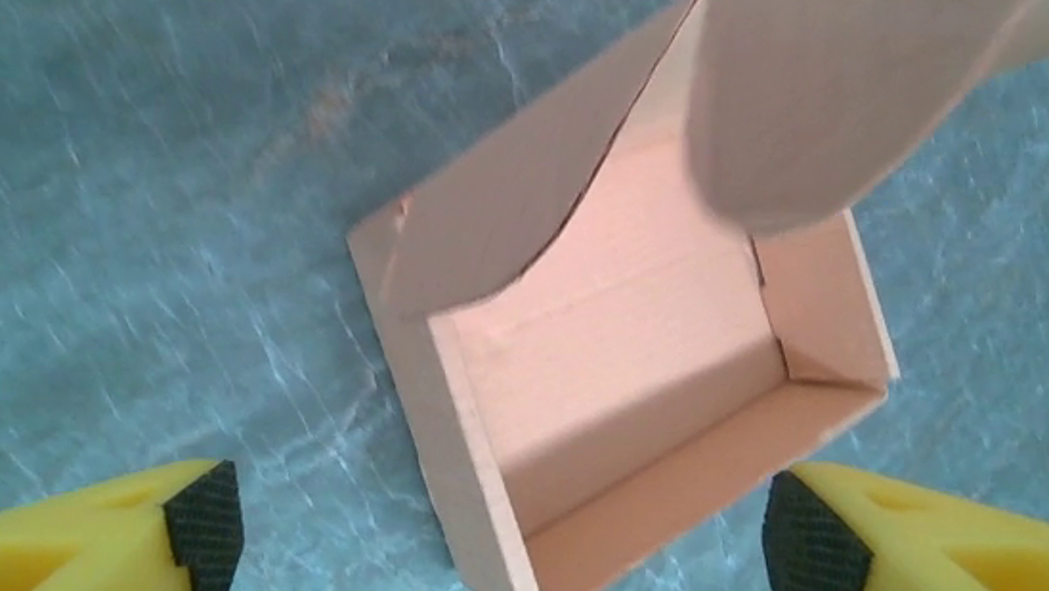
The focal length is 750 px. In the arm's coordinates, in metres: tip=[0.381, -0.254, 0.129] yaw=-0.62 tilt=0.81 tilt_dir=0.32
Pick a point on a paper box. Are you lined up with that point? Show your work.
Paper box: at (610, 360)
Spot straight below the gripper: (276, 425)
Error right in the image ≈ 0.104 m
Error up in the image ≈ 0.014 m
Image right, in the arm's axes = (cos(yaw), sin(yaw)) = (cos(-0.62), sin(-0.62)) = (0.814, -0.581)
Image up, in the arm's axes = (-sin(yaw), cos(yaw)) = (0.581, 0.814)
Move = error right * image right + error up * image up = 0.104 * (0.814, -0.581) + 0.014 * (0.581, 0.814) = (0.093, -0.049) m
New position = tip + move = (0.381, -0.254) + (0.093, -0.049) = (0.474, -0.303) m
Distance to move = sqrt(0.093^2 + (-0.049)^2) = 0.105 m
Lined up (within 0.02 m)? 0.105 >= 0.02, so no
